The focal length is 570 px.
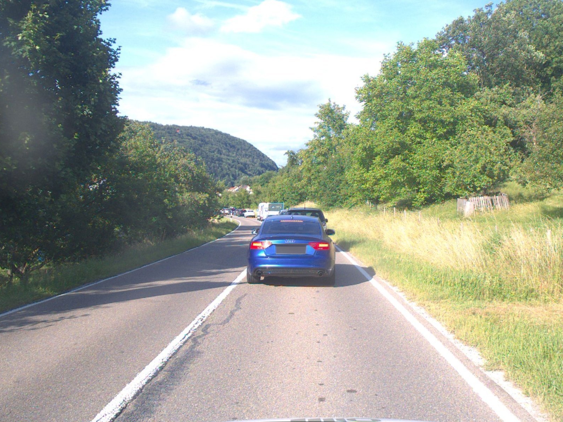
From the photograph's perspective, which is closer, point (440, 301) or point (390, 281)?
point (440, 301)

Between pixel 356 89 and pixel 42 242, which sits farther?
pixel 356 89

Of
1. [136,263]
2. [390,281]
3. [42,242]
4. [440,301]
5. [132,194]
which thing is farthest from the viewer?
[132,194]

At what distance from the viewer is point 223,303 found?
9215 mm

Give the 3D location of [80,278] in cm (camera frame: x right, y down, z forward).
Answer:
(-408, 131, 1175)

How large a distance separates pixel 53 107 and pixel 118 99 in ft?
5.25

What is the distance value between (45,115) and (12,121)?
1.92m

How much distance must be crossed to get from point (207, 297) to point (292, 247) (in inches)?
79.4

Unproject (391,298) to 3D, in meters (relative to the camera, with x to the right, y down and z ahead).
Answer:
(1.90, 1.44, 9.72)

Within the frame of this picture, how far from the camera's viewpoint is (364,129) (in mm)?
39667

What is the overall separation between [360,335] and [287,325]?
3.54 ft

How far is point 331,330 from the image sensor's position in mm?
7230

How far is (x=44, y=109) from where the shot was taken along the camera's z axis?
12.5m

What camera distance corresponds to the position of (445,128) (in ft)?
128

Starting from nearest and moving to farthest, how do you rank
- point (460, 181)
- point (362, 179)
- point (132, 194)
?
point (132, 194) → point (460, 181) → point (362, 179)

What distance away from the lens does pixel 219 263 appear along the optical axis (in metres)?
16.3

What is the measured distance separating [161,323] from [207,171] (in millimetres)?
41062

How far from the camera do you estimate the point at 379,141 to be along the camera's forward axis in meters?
38.0

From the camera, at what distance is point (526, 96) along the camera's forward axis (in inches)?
2230

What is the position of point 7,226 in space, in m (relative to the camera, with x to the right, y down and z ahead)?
(-5.41, 0.29, 11.51)

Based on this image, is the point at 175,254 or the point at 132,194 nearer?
the point at 132,194

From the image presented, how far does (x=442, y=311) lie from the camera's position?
8.40 meters

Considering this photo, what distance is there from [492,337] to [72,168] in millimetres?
10331
